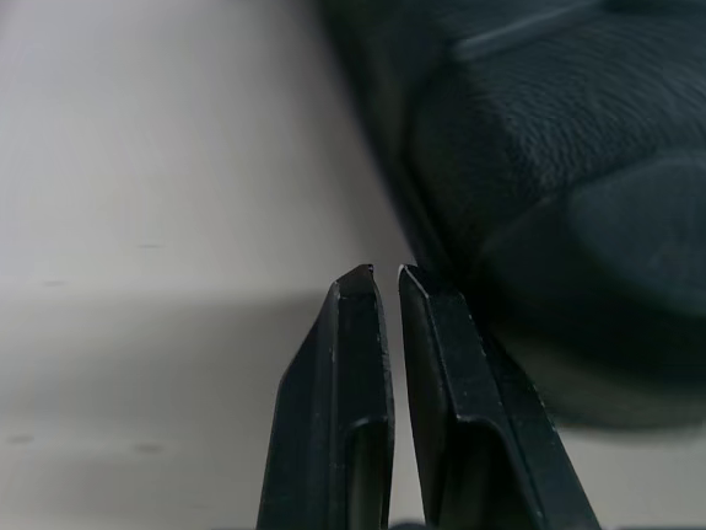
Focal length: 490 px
Q1. Ranking the spot at pixel (489, 390) and the spot at pixel (416, 162) by distance from the camera, which comes out farther?
A1. The spot at pixel (416, 162)

Q2. I want to know how far the spot at pixel (318, 376) is from the camera.
A2. Approximately 6.7 centimeters

Q3. please estimate depth for the spot at pixel (429, 476)
A3. Approximately 6.9 centimeters

Q4. What's the distance between the spot at pixel (364, 359) and the spot at pixel (492, 415)?
A4. Approximately 1.8 centimeters

Q5. Could you tell me how far apart the spot at pixel (667, 204) and the spot at pixel (489, 390) really are?
A5. Approximately 3.4 centimeters

Q6. From the camera, how far is the spot at pixel (492, 415)?
A6. Approximately 6.1 centimeters

